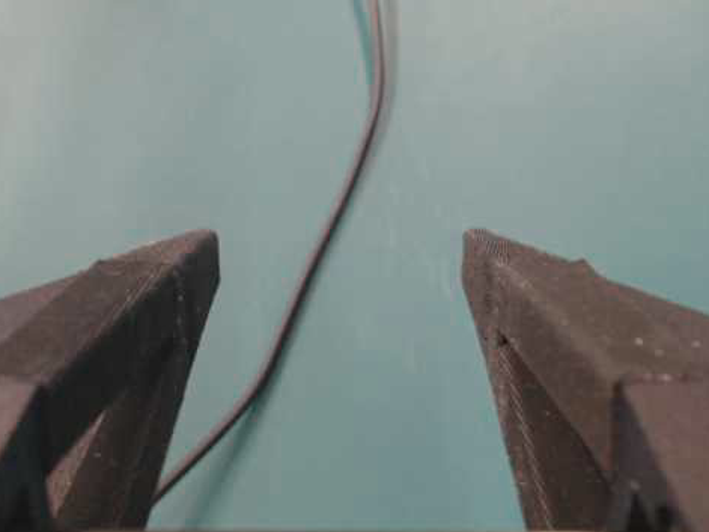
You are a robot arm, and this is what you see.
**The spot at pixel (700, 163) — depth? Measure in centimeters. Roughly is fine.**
around 33 cm

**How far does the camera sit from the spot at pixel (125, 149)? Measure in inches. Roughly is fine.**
around 13 in

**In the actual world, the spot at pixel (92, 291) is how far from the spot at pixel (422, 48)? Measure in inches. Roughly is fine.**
around 11 in

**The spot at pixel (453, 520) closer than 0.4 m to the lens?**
yep

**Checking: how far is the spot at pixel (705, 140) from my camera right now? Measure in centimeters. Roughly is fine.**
around 34 cm

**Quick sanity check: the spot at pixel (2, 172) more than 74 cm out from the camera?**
nope

